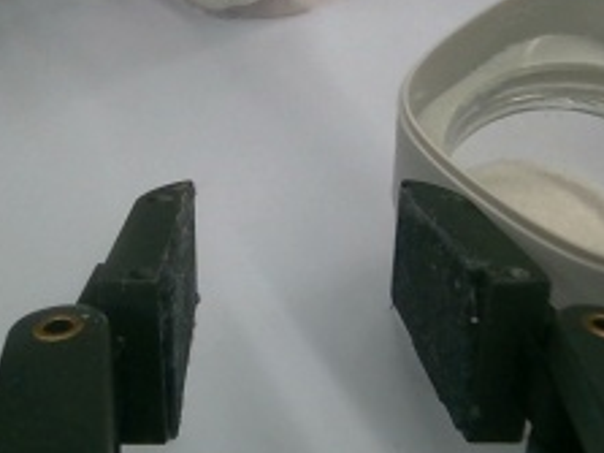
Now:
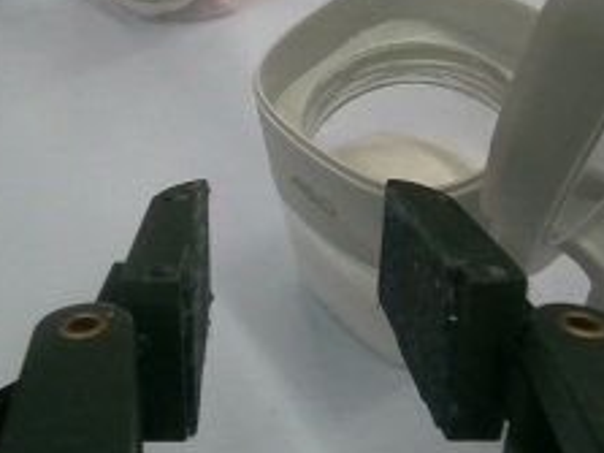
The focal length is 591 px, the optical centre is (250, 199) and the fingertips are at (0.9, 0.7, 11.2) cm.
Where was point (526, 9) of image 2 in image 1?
out of view
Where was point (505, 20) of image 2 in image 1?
out of view
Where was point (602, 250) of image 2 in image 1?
out of view
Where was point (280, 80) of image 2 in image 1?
[426, 93]
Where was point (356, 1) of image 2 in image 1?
[513, 9]
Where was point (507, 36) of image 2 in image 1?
out of view
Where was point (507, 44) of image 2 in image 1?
out of view
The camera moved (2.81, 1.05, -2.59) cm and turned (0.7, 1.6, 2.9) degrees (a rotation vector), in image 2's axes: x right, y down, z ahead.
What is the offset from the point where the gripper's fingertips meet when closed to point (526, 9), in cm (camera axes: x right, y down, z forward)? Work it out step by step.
Same point in image 1: out of view, so can't triangulate
Depth by eye ≈ 15.4 cm
Right of the camera = (x - centre x) * depth / focal length = (526 - 250) * 15.4 / 591 = 7.2 cm
Down from the camera = (y - centre y) * depth / focal length = (9 - 199) * 15.4 / 591 = -5.0 cm
Offset = (right, down, depth) - fingertips = (7.2, -5.0, 15.4) - (0.9, 0.7, 11.2) = (6.3, -5.7, 4.2) cm
Would closing now pinch that exact spot? no
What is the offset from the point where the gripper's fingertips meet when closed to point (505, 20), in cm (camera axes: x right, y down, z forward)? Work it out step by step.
Same point in image 1: out of view, so can't triangulate
Depth by eye ≈ 16.1 cm
Right of the camera = (x - centre x) * depth / focal length = (505 - 250) * 16.1 / 591 = 6.9 cm
Down from the camera = (y - centre y) * depth / focal length = (20 - 199) * 16.1 / 591 = -4.9 cm
Offset = (right, down, depth) - fingertips = (6.9, -4.9, 16.1) - (0.9, 0.7, 11.2) = (6.0, -5.6, 4.9) cm
Would closing now pinch that exact spot? no
